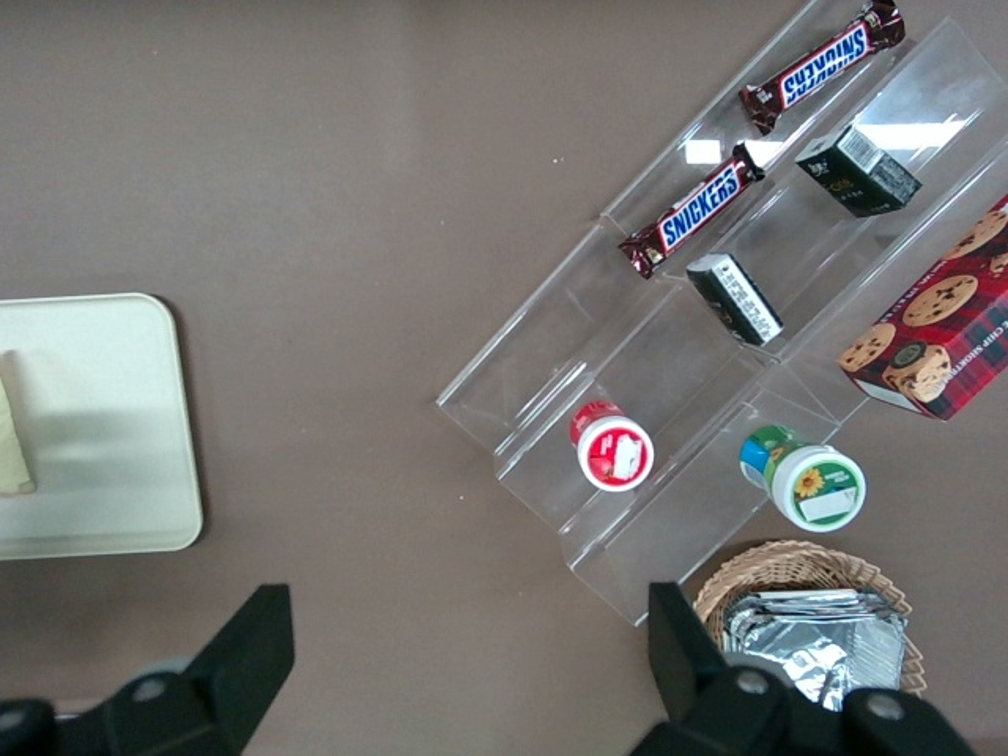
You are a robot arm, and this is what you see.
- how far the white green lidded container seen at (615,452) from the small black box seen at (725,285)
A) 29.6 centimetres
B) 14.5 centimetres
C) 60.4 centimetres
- B) 14.5 centimetres
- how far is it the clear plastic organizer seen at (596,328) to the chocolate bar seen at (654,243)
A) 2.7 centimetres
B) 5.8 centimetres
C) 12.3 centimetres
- C) 12.3 centimetres
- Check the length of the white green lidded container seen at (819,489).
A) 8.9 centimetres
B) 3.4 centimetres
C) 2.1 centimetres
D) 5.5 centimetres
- A) 8.9 centimetres
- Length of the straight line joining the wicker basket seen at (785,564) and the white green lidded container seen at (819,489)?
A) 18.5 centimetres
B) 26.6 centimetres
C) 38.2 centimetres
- B) 26.6 centimetres
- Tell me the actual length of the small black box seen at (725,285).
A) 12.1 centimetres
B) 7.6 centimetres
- B) 7.6 centimetres
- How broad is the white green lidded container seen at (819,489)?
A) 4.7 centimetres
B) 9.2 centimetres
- A) 4.7 centimetres
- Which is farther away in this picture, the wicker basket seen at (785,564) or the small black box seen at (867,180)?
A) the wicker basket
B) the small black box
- A) the wicker basket
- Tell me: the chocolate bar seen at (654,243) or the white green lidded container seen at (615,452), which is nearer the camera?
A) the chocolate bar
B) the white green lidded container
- B) the white green lidded container
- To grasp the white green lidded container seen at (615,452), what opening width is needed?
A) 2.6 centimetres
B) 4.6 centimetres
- B) 4.6 centimetres
